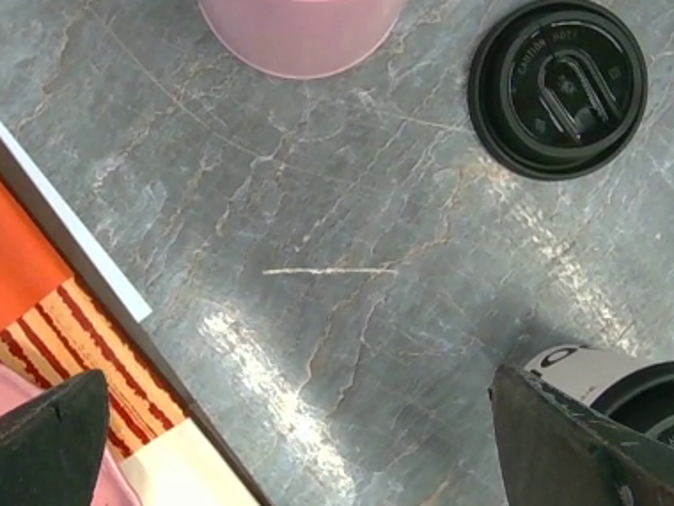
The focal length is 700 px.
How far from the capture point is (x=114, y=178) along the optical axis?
0.349 m

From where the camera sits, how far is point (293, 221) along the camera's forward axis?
358 mm

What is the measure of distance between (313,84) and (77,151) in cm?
12.3

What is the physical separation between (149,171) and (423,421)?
19.3 centimetres

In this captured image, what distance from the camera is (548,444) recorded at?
0.373 feet

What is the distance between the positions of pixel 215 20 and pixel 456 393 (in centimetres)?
22.1

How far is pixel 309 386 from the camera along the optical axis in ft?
1.197

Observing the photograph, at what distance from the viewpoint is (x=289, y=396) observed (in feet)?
1.195

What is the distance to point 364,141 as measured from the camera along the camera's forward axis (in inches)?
14.08

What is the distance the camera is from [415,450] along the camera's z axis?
0.371m

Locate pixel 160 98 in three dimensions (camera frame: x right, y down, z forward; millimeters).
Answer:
(-88, -77, 348)

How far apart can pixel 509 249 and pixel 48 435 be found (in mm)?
292

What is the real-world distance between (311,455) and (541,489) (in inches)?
10.42

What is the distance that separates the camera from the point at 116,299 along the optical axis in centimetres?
35.3

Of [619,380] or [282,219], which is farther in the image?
[282,219]

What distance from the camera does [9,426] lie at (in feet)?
0.337

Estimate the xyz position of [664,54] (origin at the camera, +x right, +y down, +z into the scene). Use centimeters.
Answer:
(16.7, -10.1, 36.6)

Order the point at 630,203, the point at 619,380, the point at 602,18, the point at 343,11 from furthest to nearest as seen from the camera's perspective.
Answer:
the point at 630,203, the point at 602,18, the point at 619,380, the point at 343,11

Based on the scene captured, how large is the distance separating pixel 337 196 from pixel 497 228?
85 mm

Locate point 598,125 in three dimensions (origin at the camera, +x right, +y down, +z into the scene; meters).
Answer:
(0.127, -0.062, 0.347)

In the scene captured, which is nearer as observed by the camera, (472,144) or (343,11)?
(343,11)

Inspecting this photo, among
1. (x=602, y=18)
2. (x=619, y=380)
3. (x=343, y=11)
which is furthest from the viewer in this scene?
(x=602, y=18)

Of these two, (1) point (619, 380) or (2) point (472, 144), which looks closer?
(1) point (619, 380)
